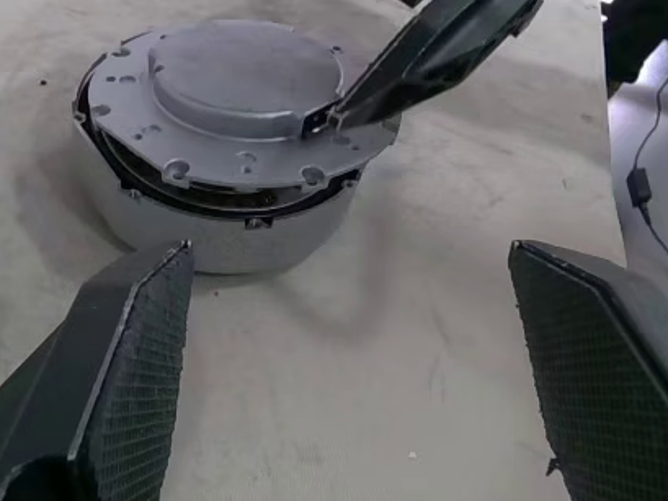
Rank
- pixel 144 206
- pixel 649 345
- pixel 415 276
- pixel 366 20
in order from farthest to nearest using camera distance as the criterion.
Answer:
pixel 366 20, pixel 415 276, pixel 144 206, pixel 649 345

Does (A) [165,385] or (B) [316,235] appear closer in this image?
(A) [165,385]

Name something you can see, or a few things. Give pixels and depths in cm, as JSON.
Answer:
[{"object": "lid", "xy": [240, 80], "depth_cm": 18.2}, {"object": "motor housing", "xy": [218, 227], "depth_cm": 16.0}]

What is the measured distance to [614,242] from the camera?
0.23m

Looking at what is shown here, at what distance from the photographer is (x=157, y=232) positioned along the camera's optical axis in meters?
0.17

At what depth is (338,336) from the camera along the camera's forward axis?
177 millimetres

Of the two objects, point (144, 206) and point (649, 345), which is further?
point (144, 206)

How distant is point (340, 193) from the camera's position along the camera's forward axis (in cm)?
17.5

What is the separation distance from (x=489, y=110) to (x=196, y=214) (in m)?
0.15

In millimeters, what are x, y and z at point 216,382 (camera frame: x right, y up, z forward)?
(-29, -32, 158)

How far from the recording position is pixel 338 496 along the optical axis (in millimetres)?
150

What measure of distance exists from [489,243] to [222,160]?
3.73 inches

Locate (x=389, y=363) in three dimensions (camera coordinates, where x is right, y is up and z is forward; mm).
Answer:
(15, -30, 176)

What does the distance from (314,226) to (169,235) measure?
0.04 meters

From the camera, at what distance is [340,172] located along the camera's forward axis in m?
0.17

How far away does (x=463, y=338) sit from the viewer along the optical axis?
0.615ft

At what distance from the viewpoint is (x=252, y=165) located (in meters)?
0.17

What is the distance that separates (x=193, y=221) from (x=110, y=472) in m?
0.10
